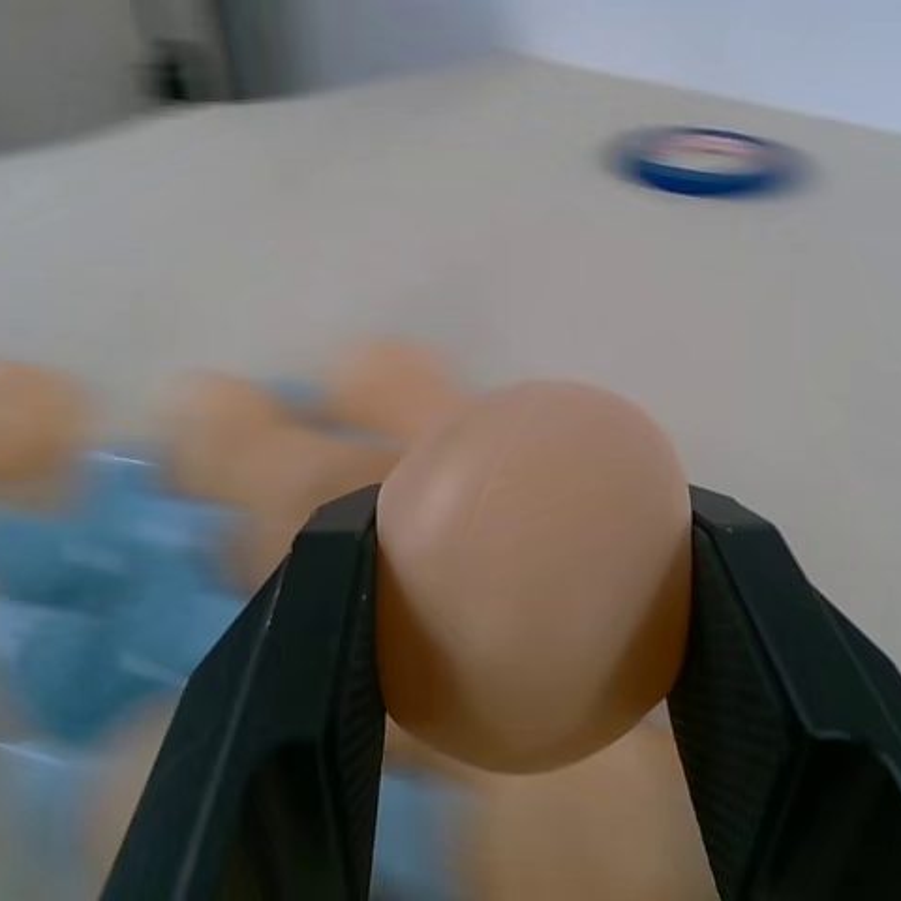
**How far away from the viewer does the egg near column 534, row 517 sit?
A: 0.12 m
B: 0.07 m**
B

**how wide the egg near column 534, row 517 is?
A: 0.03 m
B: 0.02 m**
A

